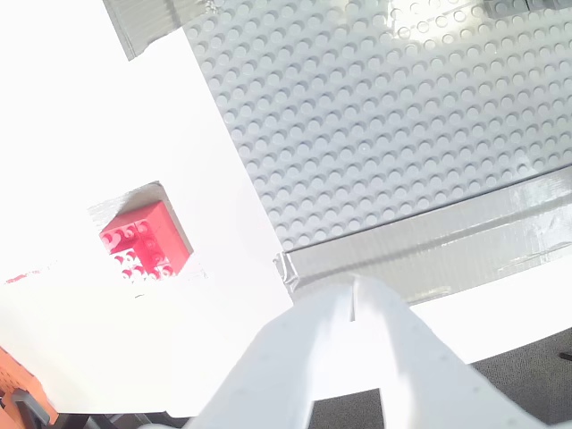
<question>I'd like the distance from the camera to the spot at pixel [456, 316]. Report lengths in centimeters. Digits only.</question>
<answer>23.4</answer>
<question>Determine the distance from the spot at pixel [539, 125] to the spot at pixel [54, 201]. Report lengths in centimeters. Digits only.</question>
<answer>24.9</answer>
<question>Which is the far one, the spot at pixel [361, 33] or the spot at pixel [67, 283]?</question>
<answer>spot at pixel [67, 283]</answer>
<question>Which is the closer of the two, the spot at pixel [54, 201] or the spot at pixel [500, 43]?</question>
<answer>spot at pixel [500, 43]</answer>
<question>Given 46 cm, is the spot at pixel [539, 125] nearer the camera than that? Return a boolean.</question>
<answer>True</answer>
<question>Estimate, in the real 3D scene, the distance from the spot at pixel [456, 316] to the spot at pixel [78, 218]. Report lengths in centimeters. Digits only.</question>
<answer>20.7</answer>
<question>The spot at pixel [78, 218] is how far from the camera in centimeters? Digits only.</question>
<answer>23.8</answer>
